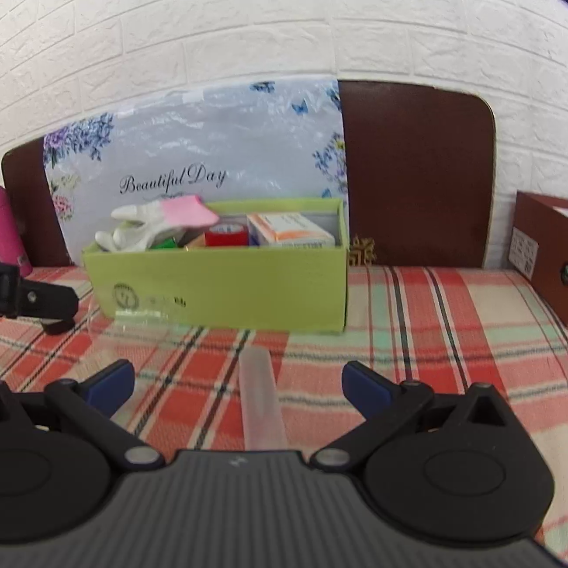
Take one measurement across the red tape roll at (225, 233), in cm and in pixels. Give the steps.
True size ~ 4.4 cm
Edges: (205, 234), (248, 234)
Size in pixels = 248 - 205 = 43 px
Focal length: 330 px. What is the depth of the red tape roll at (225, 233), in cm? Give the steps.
Distance from the camera = focal length * true size / size in pixels = 330 * 4.4 / 43 = 33.8 cm
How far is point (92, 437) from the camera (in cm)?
6.1
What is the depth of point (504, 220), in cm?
34.4
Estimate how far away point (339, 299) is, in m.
0.277
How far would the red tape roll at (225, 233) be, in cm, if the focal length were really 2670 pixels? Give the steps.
Distance from the camera = focal length * true size / size in pixels = 2670 * 4.4 / 43 = 273.2 cm
